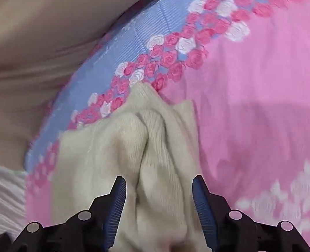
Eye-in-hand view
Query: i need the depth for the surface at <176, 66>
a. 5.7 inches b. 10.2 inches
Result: b.
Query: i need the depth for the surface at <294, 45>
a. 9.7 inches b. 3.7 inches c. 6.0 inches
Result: c.
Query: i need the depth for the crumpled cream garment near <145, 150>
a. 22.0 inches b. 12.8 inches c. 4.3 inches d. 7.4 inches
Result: d.
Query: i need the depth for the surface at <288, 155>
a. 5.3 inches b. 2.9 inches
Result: a.
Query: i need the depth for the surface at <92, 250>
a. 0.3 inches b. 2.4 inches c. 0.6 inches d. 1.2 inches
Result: b.
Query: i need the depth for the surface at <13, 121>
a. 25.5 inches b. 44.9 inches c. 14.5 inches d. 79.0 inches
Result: a.
